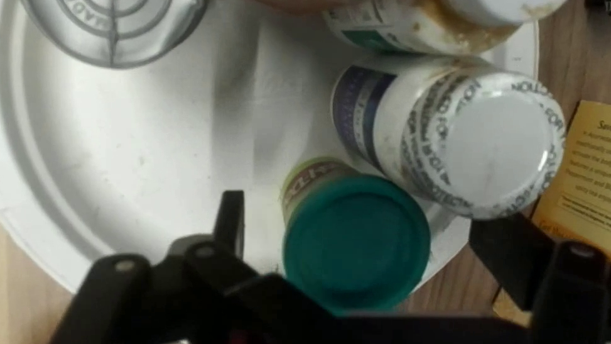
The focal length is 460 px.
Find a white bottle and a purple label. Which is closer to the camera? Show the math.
White bottle: at (449, 120), depth ≈ 11.5 cm
Purple label: at (362, 85), depth ≈ 15.7 cm
Comparison: 11.5 < 15.7
Closer to the camera: white bottle
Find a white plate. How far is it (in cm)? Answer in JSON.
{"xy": [105, 150], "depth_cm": 18.4}
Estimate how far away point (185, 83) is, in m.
0.183
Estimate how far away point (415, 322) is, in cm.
9.5
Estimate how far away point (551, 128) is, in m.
0.117
